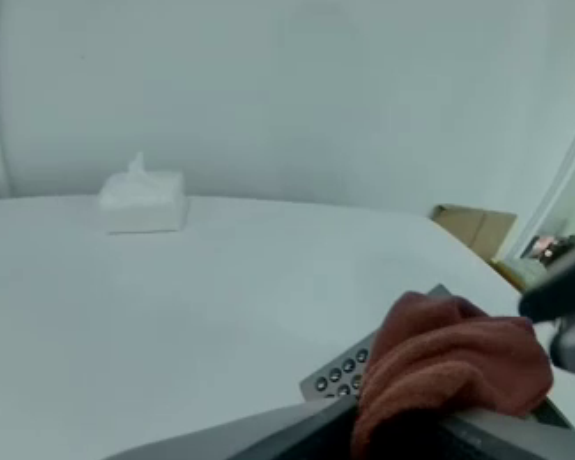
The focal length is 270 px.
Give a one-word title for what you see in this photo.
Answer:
Tabletop
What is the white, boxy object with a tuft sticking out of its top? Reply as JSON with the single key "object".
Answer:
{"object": "pack of tissues"}
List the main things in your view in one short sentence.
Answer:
I can see a white table with a tissue pack, a reddish-brown cloth and a grey object with rows of round holes or studs, plus a brown cardboard-like item beyond the table's edge.
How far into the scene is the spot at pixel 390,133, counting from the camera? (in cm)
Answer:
59.0 centimetres
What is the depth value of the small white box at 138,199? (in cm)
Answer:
33.4 centimetres
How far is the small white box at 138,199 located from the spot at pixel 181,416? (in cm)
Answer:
25.4 centimetres
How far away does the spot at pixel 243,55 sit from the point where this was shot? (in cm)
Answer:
44.0 centimetres
